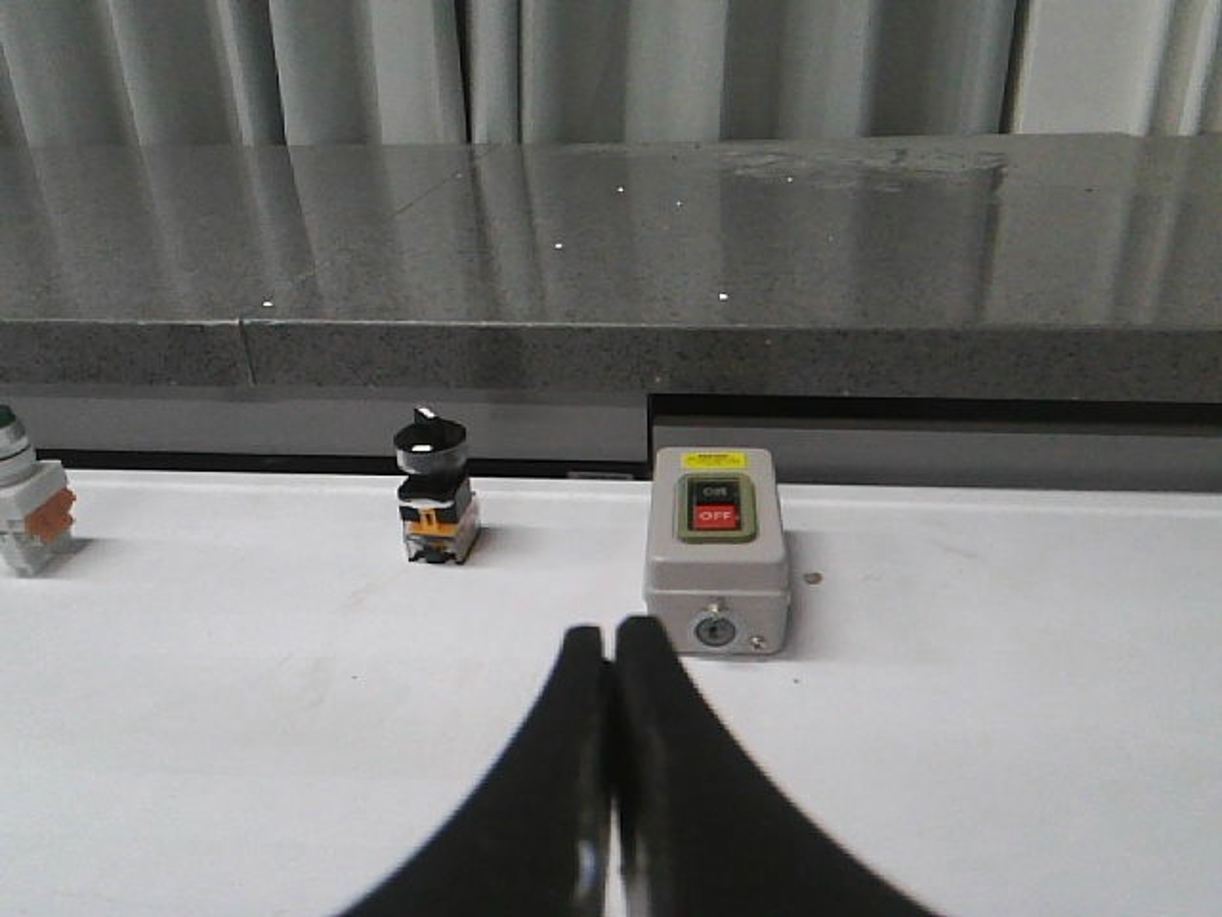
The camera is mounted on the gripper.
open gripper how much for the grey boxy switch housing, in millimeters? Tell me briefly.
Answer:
The true width of the grey boxy switch housing is 55 millimeters.
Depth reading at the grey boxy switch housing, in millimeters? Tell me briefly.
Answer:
The distance from the camera to the grey boxy switch housing is 376 millimeters.
